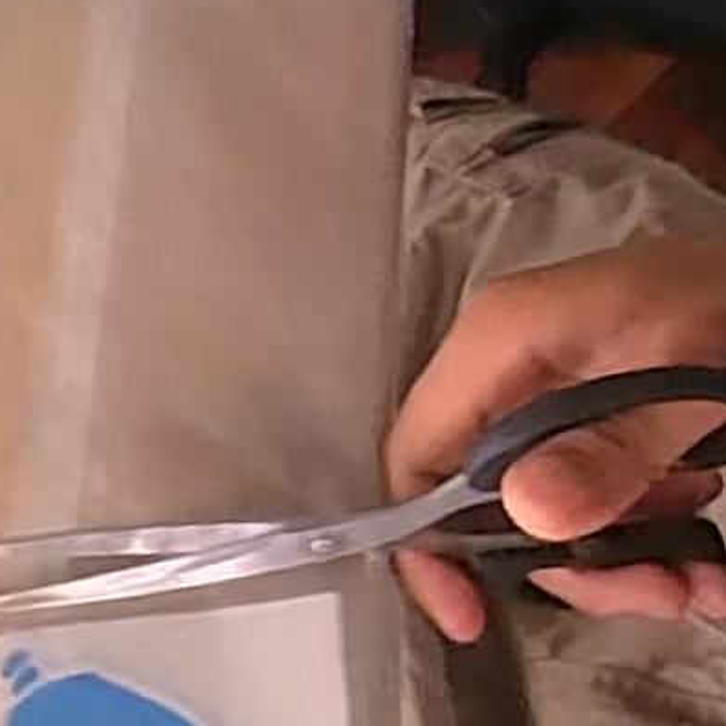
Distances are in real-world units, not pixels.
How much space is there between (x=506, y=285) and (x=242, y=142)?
8.9 centimetres

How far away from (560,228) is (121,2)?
0.976 ft

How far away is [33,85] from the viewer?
0.368 metres

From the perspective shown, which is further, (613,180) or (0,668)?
(613,180)

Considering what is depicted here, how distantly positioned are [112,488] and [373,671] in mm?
76

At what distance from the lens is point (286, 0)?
37.5 centimetres

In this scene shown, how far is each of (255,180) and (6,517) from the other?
0.107 metres

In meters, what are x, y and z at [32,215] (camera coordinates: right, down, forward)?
(-0.088, -0.039, 0.356)

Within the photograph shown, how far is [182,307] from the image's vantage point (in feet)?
1.143

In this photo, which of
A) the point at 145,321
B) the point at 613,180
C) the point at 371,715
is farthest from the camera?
the point at 613,180

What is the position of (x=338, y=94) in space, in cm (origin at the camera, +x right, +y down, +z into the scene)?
(-0.7, -7.4, 36.5)

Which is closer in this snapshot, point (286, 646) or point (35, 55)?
point (286, 646)

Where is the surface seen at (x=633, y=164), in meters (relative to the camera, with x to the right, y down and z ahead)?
(0.130, -0.096, 0.641)

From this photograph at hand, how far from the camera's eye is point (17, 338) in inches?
13.65

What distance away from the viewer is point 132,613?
32.3cm

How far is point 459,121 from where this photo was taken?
2.254 feet

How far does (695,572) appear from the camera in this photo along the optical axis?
0.333 metres

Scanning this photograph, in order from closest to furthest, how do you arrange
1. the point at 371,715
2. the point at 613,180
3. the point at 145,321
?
the point at 371,715, the point at 145,321, the point at 613,180

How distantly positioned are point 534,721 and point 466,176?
0.256 metres

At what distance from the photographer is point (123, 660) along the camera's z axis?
31.9 cm

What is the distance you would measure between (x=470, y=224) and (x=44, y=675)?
364 mm

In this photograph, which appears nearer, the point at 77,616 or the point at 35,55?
the point at 77,616

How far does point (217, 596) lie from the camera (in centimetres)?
32.2
